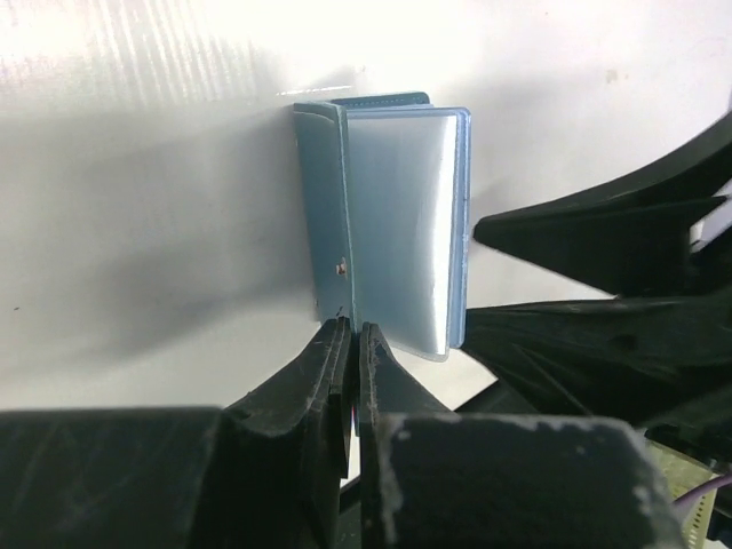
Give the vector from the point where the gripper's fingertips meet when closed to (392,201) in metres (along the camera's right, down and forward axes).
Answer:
(0.013, -0.045, 0.019)

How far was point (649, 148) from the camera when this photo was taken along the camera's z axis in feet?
1.32

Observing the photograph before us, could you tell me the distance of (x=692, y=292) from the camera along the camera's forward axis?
16.6 cm

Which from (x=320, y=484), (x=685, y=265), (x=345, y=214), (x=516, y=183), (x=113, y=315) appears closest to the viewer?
(x=320, y=484)

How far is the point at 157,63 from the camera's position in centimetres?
15.0

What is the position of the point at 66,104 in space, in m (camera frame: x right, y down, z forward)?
(-0.095, -0.054, 0.138)

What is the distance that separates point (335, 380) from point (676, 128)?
48.2 cm

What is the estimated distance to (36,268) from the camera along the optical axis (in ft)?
0.47

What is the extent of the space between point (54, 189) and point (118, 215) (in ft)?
0.07

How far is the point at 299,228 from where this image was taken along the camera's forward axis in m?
0.20

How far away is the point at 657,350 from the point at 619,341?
0.01 metres

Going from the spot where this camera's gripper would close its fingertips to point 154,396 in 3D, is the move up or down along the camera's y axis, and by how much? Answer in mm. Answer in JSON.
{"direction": "down", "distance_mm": 31}

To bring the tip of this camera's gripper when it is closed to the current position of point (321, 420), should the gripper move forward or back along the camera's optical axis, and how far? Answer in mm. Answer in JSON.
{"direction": "back", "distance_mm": 80}

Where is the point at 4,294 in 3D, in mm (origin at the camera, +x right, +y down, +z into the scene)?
(-117, 5, 141)

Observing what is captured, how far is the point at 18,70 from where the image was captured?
129mm

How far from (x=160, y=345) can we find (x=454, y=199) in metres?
0.13

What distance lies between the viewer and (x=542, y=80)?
0.28m

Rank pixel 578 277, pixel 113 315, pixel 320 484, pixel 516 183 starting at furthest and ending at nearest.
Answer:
pixel 516 183 > pixel 578 277 > pixel 113 315 > pixel 320 484

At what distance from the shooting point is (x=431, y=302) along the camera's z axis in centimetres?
17.0

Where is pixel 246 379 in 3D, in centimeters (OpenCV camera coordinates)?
(-5.7, 4.6, 20.4)

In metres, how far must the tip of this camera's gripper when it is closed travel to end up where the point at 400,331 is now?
0.04

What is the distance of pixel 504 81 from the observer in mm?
259

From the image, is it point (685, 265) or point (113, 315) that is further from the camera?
point (685, 265)

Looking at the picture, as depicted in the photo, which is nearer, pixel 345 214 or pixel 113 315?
pixel 345 214

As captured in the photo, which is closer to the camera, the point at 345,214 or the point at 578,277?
the point at 345,214

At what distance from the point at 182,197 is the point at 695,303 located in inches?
6.89

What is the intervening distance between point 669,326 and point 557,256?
0.300ft
